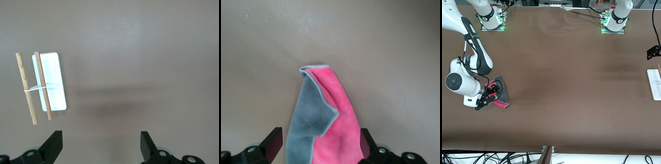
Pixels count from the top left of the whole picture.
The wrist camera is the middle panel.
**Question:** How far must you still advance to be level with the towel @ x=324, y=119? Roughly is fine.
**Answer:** 8 centimeters

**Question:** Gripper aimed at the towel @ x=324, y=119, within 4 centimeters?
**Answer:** yes

